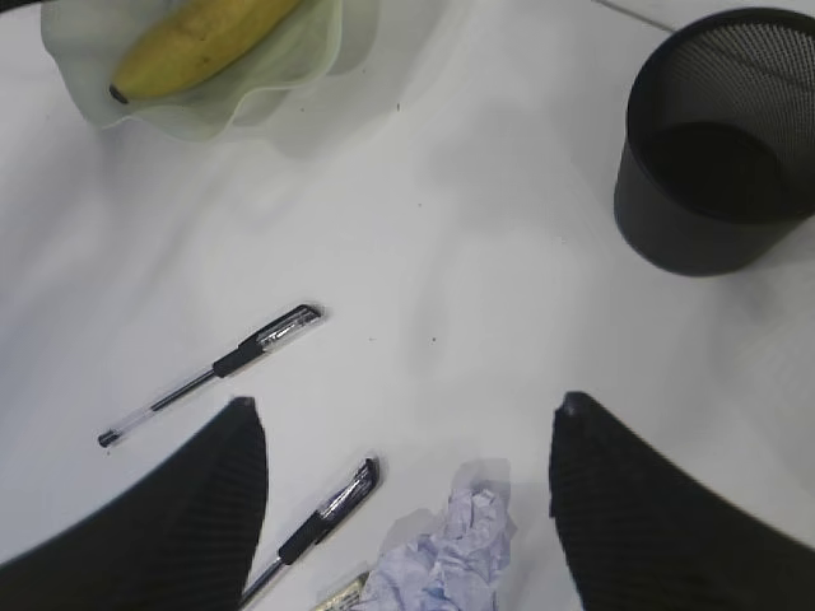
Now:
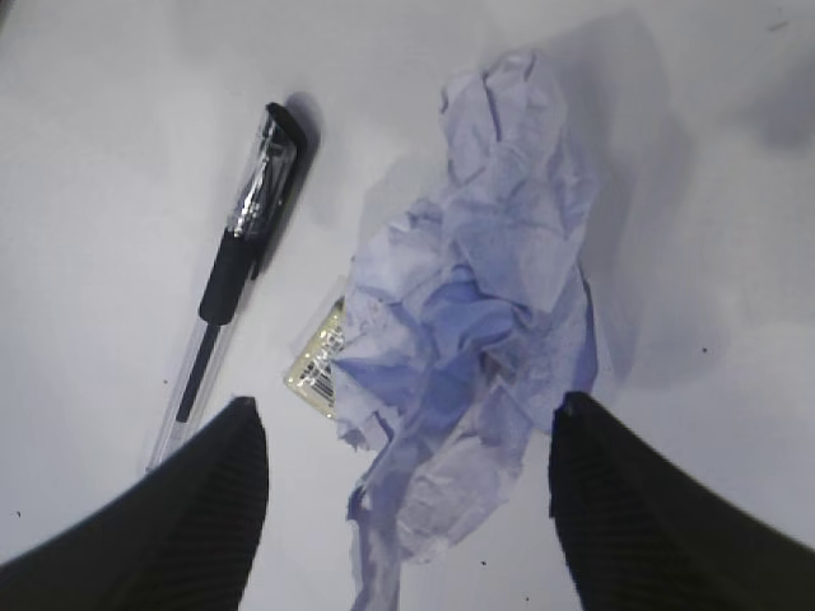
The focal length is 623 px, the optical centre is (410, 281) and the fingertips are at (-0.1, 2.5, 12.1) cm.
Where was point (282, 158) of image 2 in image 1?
[361, 486]
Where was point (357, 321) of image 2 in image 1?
[373, 590]
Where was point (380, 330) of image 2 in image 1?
[384, 599]
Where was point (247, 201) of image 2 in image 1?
[335, 501]
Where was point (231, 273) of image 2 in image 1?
[306, 532]
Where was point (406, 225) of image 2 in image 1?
[415, 548]
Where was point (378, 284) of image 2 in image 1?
[391, 574]
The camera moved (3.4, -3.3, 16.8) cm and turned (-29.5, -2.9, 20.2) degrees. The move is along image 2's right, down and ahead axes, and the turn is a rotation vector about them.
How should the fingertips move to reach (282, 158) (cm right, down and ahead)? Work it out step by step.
In image 1: (361, 486)
Lens distortion: small
Without the rotation = (361, 486) rotated by (29.5, 2.9, -20.2) degrees = (409, 162)
Disparity in x = 409 - 282 = 127 px
Pixels from centre = 409 - 410 = -1 px
Depth = (focal length * move right - pixels from centre * move ahead) / disparity = (623 * 3.4 - (-1) * 16.8) / 127 = (2118.2 - (-16.8)) / 127 = 2135 / 127 = 16.8 cm
Right of the camera = (x - centre x) * depth / focal length = (282 - 410) * 16.8 / 623 = -3.5 cm
Down from the camera = (y - centre y) * depth / focal length = (158 - 281) * 16.8 / 623 = -3.3 cm
Offset = (right, down, depth) - fingertips = (-3.5, -3.3, 16.8) - (-0.1, 2.5, 12.1) = (-3.4, -5.8, 4.7) cm
Between the fingers? no
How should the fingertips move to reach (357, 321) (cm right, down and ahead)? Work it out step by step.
In image 1: (373, 590)
Lens distortion: small
Without the rotation = (373, 590) rotated by (29.5, 2.9, -20.2) degrees = (451, 242)
Disparity in x = 451 - 357 = 94 px
Pixels from centre = 451 - 410 = 41 px
Depth = (focal length * move right - pixels from centre * move ahead) / disparity = (623 * 3.4 - 41 * 16.8) / 94 = (2118.2 - 688.8) / 94 = 1429.4 / 94 = 15.2 cm
Right of the camera = (x - centre x) * depth / focal length = (357 - 410) * 15.2 / 623 = -1.3 cm
Down from the camera = (y - centre y) * depth / focal length = (321 - 281) * 15.2 / 623 = 1.0 cm
Offset = (right, down, depth) - fingertips = (-1.3, 1.0, 15.2) - (-0.1, 2.5, 12.1) = (-1.2, -1.5, 3.1) cm
Between the fingers? no
